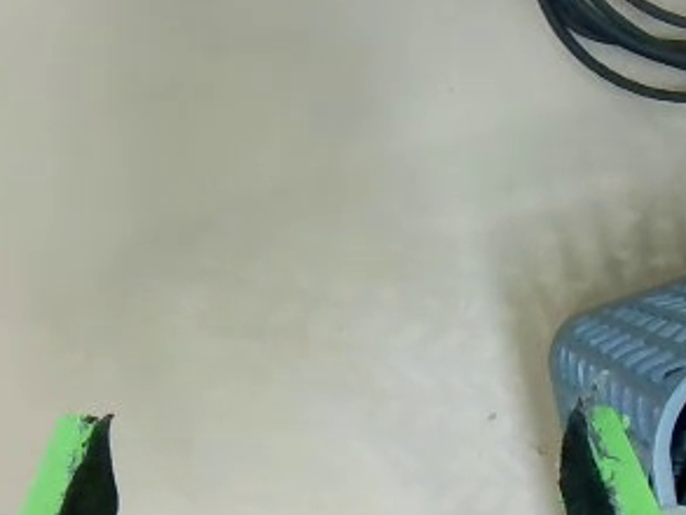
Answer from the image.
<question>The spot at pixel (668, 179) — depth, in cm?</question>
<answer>About 32.6 centimeters from the camera.</answer>
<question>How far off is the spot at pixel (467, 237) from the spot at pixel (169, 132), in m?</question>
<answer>Somewhere around 0.120 meters.</answer>
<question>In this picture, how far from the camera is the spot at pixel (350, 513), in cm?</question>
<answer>33.2 centimeters from the camera.</answer>
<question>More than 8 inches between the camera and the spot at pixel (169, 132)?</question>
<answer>Yep.</answer>
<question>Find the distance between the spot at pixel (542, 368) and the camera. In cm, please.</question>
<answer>About 33.1 centimeters.</answer>
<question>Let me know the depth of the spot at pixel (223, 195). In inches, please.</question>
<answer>The depth is 12.4 inches.</answer>
